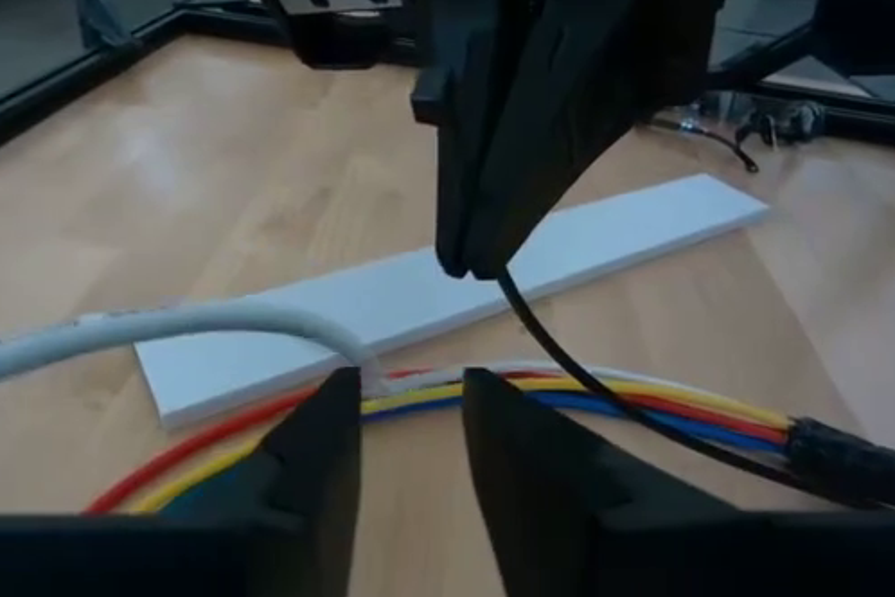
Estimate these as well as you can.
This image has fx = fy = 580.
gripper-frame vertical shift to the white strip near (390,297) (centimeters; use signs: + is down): 4.0
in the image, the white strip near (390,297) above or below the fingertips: above
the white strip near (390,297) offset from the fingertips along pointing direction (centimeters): 16.1
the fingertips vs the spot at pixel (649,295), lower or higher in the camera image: lower
